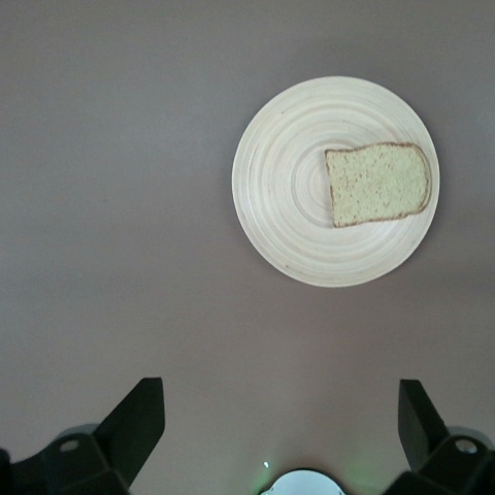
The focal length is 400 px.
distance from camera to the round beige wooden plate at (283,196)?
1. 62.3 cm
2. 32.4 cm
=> 1
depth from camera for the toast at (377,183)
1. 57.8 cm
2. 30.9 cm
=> 1
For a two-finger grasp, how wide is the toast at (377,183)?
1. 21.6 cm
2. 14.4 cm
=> 2
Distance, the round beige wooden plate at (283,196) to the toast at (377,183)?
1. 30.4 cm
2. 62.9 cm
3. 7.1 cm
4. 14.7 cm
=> 4
